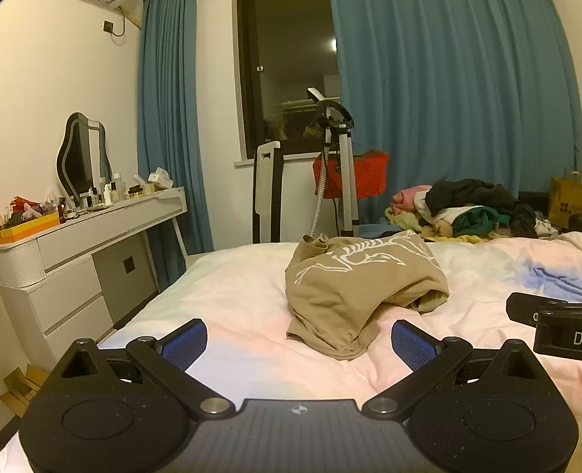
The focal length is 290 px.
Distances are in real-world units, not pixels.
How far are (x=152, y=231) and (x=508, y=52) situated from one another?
2656mm

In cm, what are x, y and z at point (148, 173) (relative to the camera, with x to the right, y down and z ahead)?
(-98.6, -44.5, 179.4)

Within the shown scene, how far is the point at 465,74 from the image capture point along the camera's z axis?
50.27 inches

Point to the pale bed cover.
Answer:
(236, 293)

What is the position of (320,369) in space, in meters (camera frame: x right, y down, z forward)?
(0.032, 0.146, 0.292)

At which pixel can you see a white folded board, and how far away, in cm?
[267,193], 128.7 cm

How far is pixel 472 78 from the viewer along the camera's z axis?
4.190 ft

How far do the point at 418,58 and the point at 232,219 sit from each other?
157.4cm

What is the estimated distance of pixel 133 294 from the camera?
168.6cm

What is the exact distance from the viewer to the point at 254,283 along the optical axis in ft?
1.658

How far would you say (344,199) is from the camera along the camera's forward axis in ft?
3.713

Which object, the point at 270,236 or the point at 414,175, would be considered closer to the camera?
the point at 270,236

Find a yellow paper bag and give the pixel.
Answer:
(568, 201)

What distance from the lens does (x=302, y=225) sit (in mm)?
1807

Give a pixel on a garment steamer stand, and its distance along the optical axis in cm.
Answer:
(348,184), 110.9 cm

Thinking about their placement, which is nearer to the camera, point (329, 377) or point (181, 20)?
point (329, 377)

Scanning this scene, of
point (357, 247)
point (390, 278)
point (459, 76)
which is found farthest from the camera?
point (459, 76)

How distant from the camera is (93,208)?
117.0 cm

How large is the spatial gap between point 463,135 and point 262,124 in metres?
1.283

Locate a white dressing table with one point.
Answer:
(86,231)

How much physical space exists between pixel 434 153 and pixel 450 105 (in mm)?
321

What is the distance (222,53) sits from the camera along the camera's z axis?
1.629m
